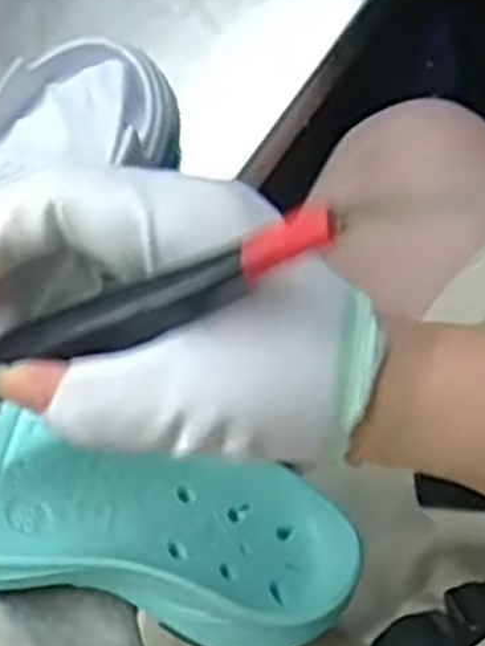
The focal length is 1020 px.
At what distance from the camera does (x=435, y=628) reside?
35.1 cm

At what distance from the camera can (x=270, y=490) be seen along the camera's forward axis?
0.376m

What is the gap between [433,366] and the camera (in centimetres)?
28.5

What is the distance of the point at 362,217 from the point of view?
584 mm

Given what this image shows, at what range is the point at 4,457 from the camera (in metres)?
0.340

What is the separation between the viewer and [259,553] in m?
0.363

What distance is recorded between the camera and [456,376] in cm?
28.5

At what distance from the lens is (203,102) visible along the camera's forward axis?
1.786ft

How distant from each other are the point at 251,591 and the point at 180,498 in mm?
42

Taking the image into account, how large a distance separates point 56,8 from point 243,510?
1.016ft

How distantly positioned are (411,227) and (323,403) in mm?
330

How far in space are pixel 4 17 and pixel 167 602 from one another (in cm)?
34.6

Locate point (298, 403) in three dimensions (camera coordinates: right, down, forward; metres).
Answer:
(0.015, 0.022, 0.268)

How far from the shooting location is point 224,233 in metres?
0.269

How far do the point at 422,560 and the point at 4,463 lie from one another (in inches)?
6.65

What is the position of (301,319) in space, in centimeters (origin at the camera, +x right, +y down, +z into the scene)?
(1.6, 0.0, 27.0)

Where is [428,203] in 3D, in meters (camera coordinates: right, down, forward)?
(0.104, -0.065, 0.579)
